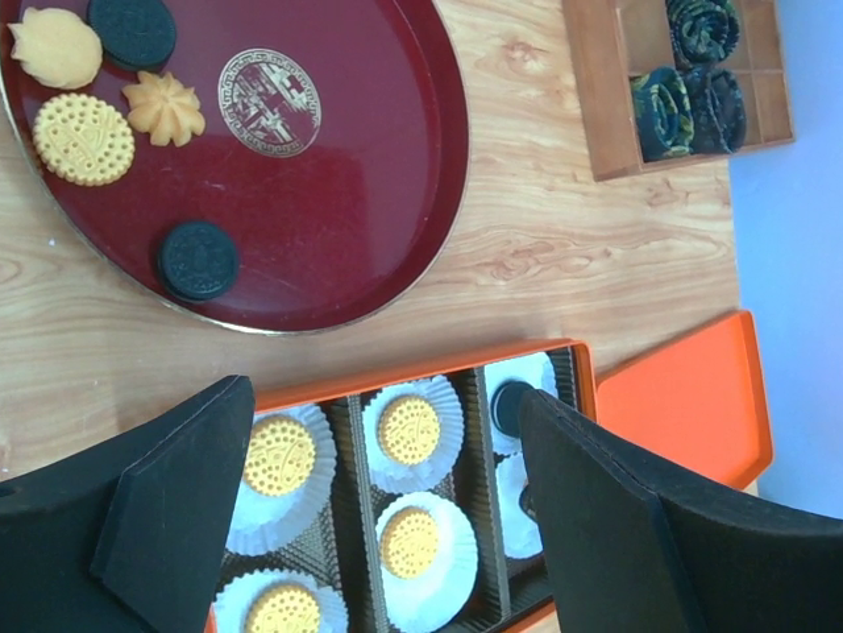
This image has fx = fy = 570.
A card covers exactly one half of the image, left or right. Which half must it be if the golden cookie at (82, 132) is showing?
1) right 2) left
1
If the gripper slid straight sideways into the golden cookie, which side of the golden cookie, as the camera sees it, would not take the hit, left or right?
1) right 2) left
2
